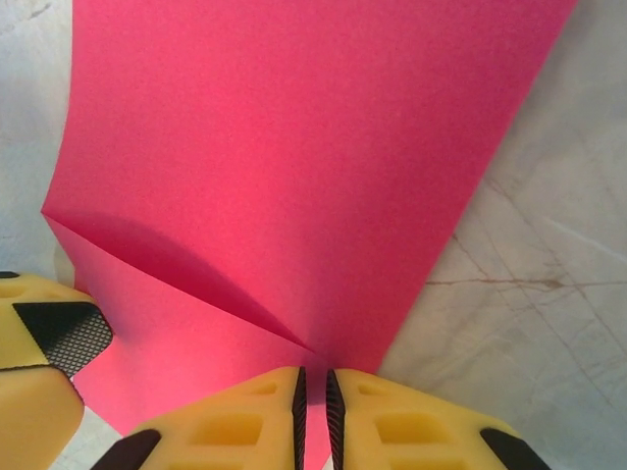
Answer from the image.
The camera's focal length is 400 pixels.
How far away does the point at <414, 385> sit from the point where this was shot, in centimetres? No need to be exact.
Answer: 8 centimetres
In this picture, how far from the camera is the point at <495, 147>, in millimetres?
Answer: 61 millimetres
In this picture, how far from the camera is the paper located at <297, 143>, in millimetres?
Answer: 76 millimetres
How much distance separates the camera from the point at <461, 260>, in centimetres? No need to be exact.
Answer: 7 centimetres
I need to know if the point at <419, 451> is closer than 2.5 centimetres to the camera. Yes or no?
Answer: no
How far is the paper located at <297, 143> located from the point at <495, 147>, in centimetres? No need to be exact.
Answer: 3 centimetres
